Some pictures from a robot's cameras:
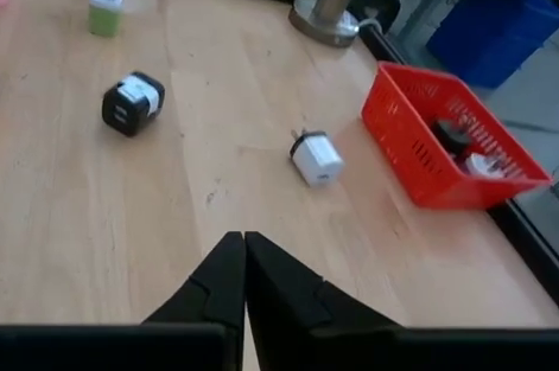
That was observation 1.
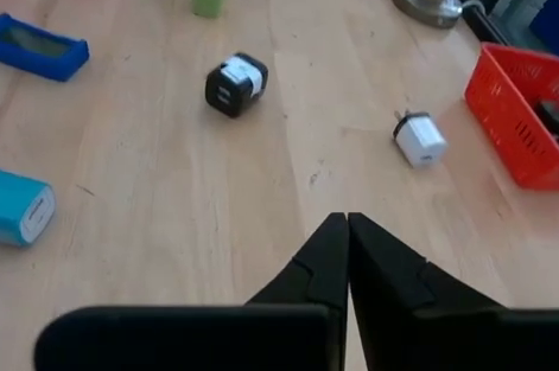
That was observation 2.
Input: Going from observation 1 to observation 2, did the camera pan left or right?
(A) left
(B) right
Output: A
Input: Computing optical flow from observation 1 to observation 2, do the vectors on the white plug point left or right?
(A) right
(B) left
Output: A
